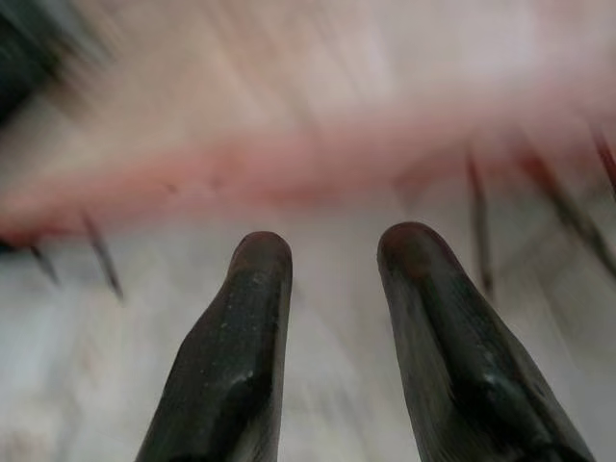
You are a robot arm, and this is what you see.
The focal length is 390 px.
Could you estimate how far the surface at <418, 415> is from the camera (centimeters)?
7.1
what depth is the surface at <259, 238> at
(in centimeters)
9.5
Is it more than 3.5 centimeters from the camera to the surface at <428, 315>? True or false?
true
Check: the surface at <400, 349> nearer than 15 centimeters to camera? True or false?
true
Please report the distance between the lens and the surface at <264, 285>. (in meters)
0.069
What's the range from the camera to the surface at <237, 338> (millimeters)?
61
